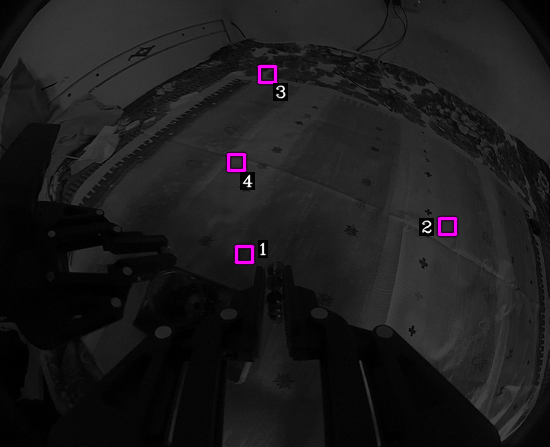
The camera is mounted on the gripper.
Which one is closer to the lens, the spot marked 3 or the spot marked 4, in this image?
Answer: spot marked 4
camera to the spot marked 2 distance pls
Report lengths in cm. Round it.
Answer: 32
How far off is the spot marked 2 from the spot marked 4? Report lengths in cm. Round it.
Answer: 44
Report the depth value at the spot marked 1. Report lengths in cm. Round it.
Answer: 30
